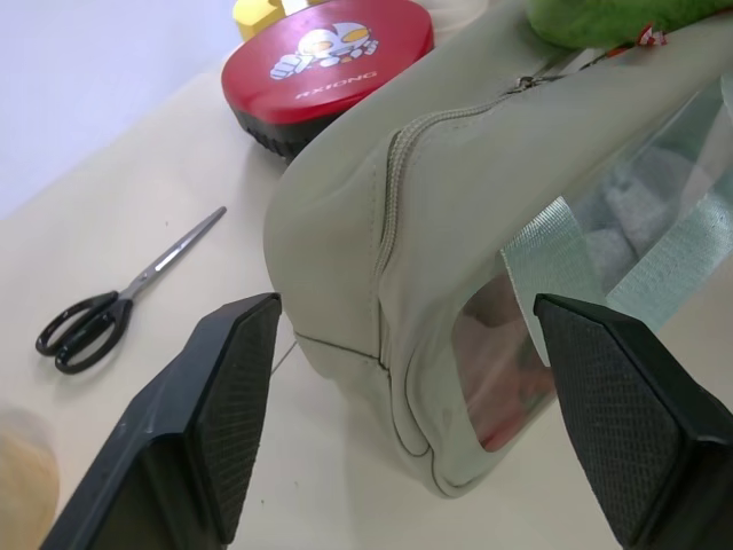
Distance of point [662, 307] from the lens, in centimeters?
19.0 centimetres
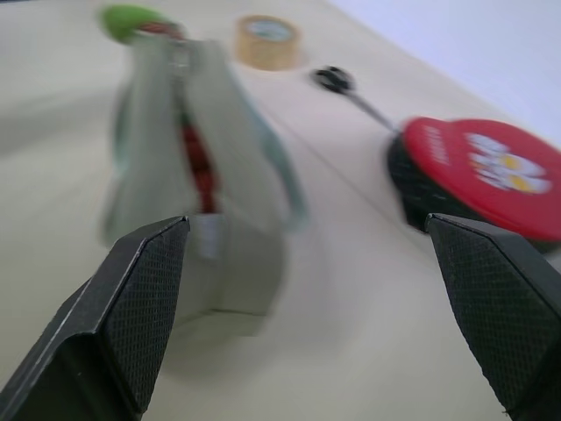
Distance of point [498, 152] from the lens, in centimeters?
40.6 centimetres
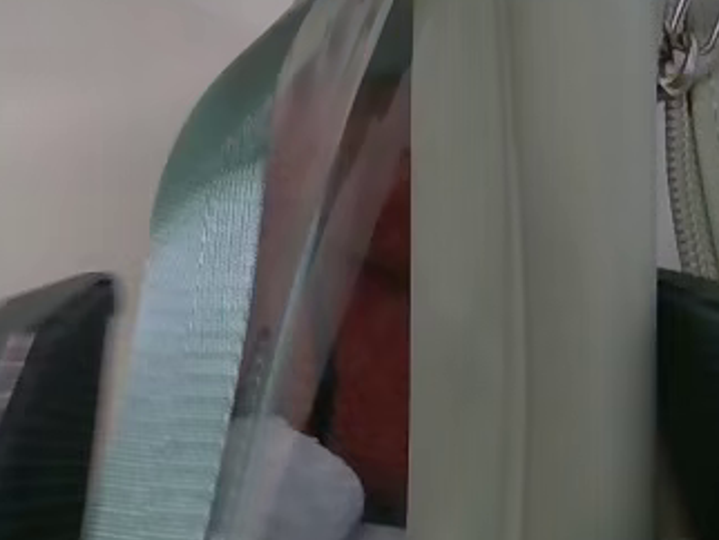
Distance of point [668, 262] from the lens, in centimeters?
10.9 centimetres
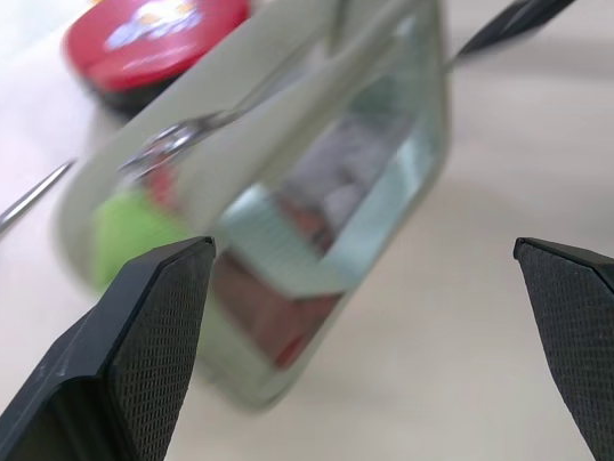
Distance of point [298, 113] from the lens, in centimeters?
18.2 centimetres
